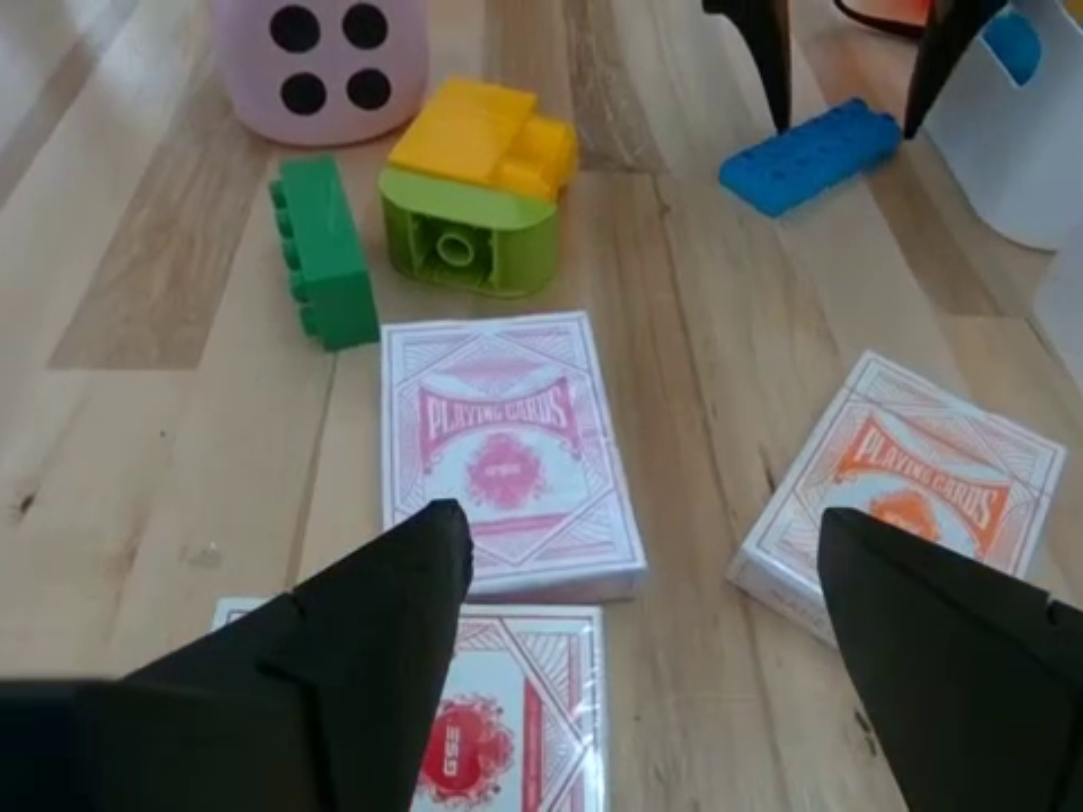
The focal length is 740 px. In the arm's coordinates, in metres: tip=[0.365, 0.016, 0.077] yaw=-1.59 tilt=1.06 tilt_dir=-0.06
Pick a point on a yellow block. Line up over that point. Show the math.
Yellow block: at (477, 138)
Spot straight below the gripper: (598, 698)
Gap right in the image ≈ -0.044 m
Gap up in the image ≈ 0.194 m
Image right, in the arm's axes = (cos(yaw), sin(yaw)) = (cos(-1.59), sin(-1.59)) = (-0.019, -1.000)
Image up, in the arm's axes = (-sin(yaw), cos(yaw)) = (1.000, -0.019)
Move = gap right × image right + gap up × image up = -0.044 × (-0.019, -1.000) + 0.194 × (1.000, -0.019) = (0.195, 0.040) m
Goal = tip + move = (0.365, 0.016) + (0.195, 0.040) = (0.560, 0.056) m
Distance to move = √(0.195² + 0.040²) = 0.199 m
Already lined up (within 0.02 m)? 0.199 ≥ 0.02, so no
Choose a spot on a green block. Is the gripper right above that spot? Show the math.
Green block: at (332, 292)
Spot straight below the gripper: (598, 698)
Gap right in the image ≈ -0.081 m
Gap up in the image ≈ 0.117 m
Image right, in the arm's axes = (cos(yaw), sin(yaw)) = (cos(-1.59), sin(-1.59)) = (-0.019, -1.000)
Image up, in the arm's axes = (-sin(yaw), cos(yaw)) = (1.000, -0.019)
Move = gap right × image right + gap up × image up = -0.081 × (-0.019, -1.000) + 0.117 × (1.000, -0.019) = (0.119, 0.079) m
Goal = tip + move = (0.365, 0.016) + (0.119, 0.079) = (0.484, 0.095) m
Distance to move = √(0.119² + 0.079²) = 0.143 m
Lined up (within 0.02 m)? 0.143 ≥ 0.02, so no
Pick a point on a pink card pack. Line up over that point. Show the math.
Pink card pack: at (497, 438)
Spot straight below the gripper: (598, 698)
Gap right in the image ≈ -0.027 m
Gap up in the image ≈ 0.069 m
Image right, in the arm's axes = (cos(yaw), sin(yaw)) = (cos(-1.59), sin(-1.59)) = (-0.019, -1.000)
Image up, in the arm's axes = (-sin(yaw), cos(yaw)) = (1.000, -0.019)
Move = gap right × image right + gap up × image up = -0.027 × (-0.019, -1.000) + 0.069 × (1.000, -0.019) = (0.070, 0.026) m
Goal = tip + move = (0.365, 0.016) + (0.070, 0.026) = (0.435, 0.042) m
Distance to move = √(0.070² + 0.026²) = 0.075 m
Already lined up (within 0.02 m)? 0.075 ≥ 0.02, so no
